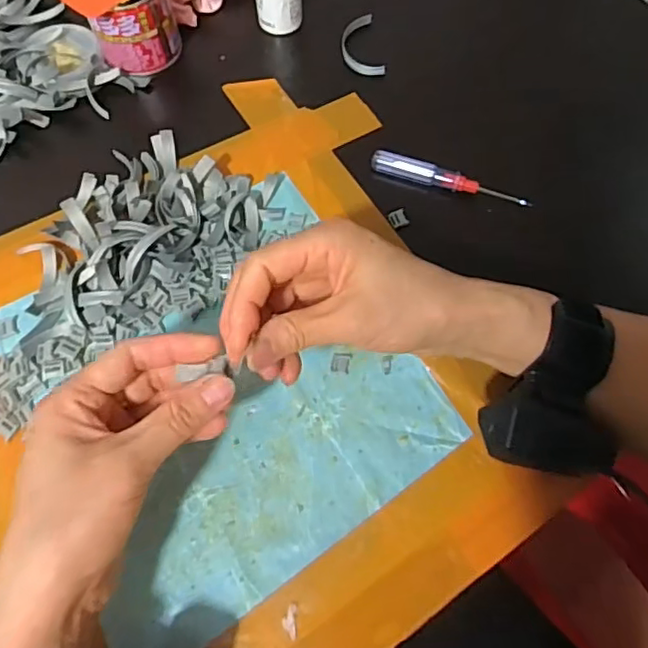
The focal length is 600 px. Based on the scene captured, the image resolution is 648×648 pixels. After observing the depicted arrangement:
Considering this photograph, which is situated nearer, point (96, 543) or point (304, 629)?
point (96, 543)

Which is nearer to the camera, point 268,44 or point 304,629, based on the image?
point 304,629

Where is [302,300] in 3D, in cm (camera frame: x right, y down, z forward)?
(-1.1, -1.6, 33.9)

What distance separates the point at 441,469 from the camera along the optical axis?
37.0 centimetres

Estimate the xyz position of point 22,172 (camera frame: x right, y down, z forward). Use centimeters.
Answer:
(-23.1, -11.9, 45.6)

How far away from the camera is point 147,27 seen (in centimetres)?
43.7

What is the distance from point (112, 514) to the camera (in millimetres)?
277

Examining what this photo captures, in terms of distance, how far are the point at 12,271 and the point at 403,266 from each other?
277mm

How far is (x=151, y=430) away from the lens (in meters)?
0.290

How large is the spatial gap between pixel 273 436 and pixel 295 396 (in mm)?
26

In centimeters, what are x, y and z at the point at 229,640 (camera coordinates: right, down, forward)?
(-4.6, 15.4, 34.0)

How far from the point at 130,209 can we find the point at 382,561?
0.278 metres

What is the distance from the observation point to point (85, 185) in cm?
43.2

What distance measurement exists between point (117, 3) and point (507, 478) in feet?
1.371

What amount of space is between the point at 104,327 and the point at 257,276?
0.147 m

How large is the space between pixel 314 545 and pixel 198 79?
15.74 inches

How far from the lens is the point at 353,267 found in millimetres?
301

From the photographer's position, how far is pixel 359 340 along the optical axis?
30.5 cm

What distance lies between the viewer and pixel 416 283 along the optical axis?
305mm

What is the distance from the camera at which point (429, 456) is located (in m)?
0.371

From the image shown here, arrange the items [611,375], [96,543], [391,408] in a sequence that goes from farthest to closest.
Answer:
1. [391,408]
2. [611,375]
3. [96,543]

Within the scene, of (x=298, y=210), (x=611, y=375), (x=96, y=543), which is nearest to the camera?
(x=96, y=543)

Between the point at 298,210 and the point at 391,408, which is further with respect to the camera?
the point at 298,210
